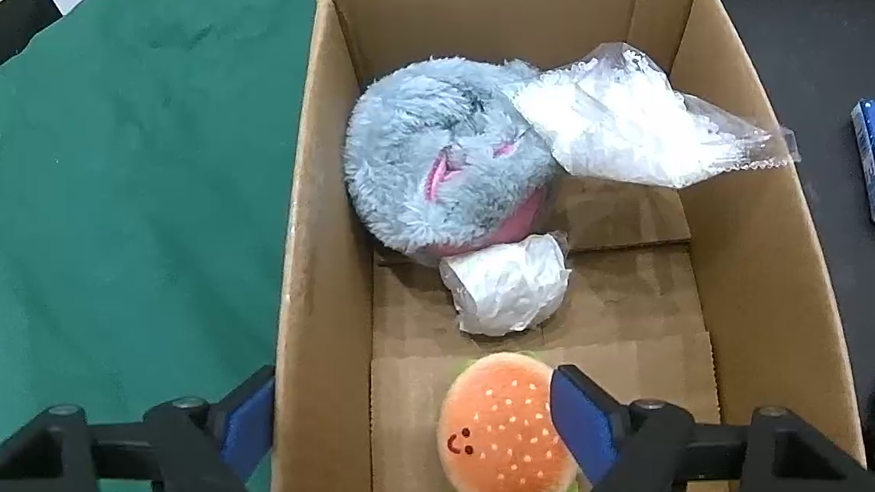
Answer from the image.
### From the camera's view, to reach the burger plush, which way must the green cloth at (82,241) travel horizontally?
right

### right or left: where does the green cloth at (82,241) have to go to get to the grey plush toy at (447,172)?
right

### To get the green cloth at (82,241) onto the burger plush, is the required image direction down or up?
down

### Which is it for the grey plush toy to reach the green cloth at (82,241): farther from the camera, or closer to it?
farther

